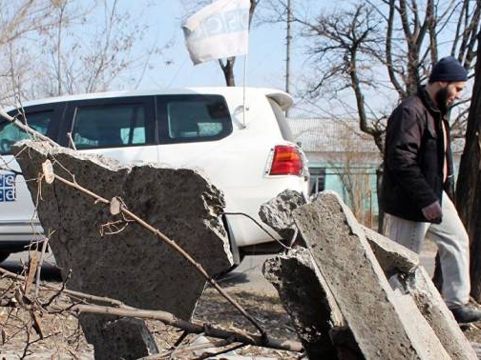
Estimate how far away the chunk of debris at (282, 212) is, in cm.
244.9
